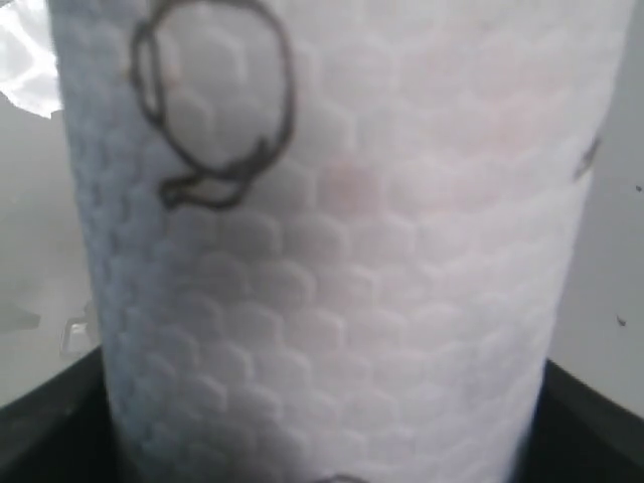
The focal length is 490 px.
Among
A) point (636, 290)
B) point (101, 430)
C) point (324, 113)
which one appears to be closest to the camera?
point (324, 113)

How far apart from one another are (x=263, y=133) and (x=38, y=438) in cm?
4.9

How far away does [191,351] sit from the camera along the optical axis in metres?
0.063

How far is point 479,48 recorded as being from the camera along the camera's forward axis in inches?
1.99

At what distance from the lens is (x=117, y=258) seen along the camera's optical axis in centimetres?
6.4

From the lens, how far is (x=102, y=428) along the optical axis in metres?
0.079

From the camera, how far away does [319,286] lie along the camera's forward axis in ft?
0.187

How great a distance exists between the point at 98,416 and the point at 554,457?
0.228 ft

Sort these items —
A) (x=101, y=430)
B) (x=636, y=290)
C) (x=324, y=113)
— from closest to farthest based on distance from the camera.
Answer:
(x=324, y=113)
(x=101, y=430)
(x=636, y=290)

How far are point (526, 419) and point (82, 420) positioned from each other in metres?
0.067

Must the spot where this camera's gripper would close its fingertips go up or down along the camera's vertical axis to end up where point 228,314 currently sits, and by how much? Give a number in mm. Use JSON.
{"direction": "up", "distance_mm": 21}

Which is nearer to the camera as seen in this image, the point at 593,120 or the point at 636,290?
the point at 593,120

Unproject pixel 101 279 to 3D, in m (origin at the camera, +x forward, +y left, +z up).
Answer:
(0.068, 0.030, -0.008)

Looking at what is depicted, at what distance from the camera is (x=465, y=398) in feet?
0.218

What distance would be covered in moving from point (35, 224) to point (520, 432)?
45.8 cm

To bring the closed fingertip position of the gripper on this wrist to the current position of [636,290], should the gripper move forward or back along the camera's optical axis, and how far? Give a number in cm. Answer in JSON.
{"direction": "forward", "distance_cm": 44.2}

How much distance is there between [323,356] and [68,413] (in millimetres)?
38

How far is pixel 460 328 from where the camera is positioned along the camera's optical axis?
0.203 feet

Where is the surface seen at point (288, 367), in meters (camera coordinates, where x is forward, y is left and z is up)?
(0.061, 0.004, -0.018)

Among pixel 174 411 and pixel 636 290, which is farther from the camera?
pixel 636 290

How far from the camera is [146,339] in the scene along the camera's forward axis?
65 millimetres

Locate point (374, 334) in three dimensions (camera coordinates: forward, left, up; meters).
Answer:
(0.059, -0.006, -0.013)

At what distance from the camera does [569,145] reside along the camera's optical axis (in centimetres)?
6.0

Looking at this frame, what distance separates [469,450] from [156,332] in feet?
0.151

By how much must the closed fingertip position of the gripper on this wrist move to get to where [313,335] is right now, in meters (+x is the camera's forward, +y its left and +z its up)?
(-0.061, 0.000, 0.018)

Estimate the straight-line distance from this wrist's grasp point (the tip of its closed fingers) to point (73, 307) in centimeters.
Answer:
45.4
